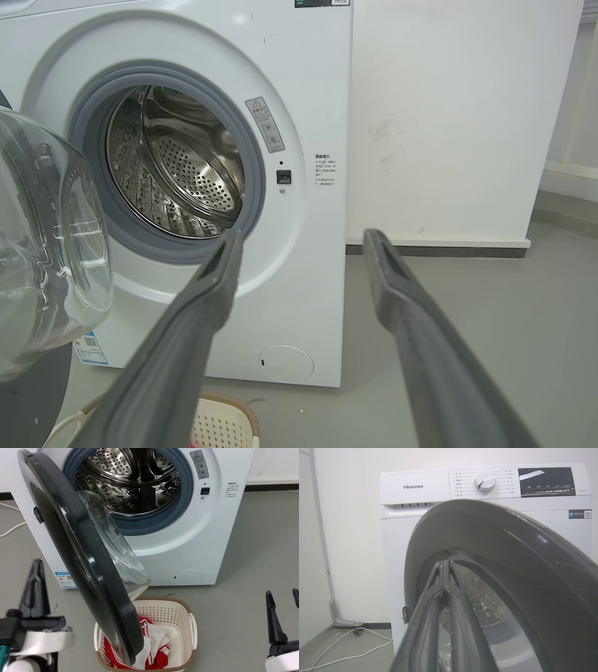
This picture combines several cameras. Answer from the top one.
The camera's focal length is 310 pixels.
How far is the cream perforated laundry basket @ (218, 422) to point (222, 411), in inches?

1.2 inches

How far is the white washing machine @ (312, 92) to point (564, 248), in inches?

51.0 inches

How far is point (508, 107) to point (226, 103), in inches?

35.5 inches

